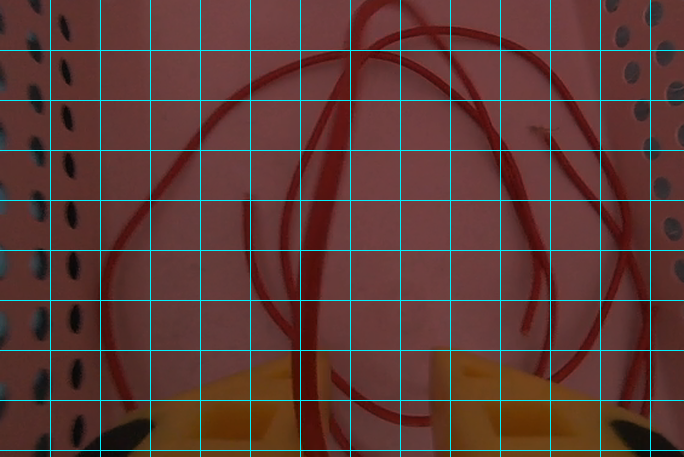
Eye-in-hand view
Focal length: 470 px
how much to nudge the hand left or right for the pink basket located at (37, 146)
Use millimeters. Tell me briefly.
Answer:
Looks like 92 mm to the left.
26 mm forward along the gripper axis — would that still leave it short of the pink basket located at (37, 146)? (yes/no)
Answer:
Yes.
